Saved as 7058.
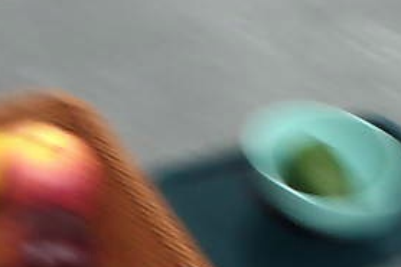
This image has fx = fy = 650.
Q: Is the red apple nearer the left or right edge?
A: Left
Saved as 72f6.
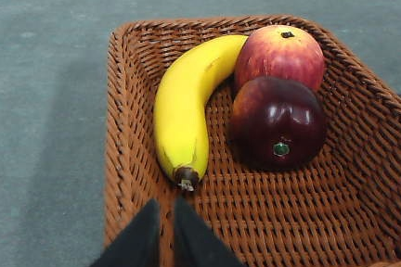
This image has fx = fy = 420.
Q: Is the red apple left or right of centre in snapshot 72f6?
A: Right
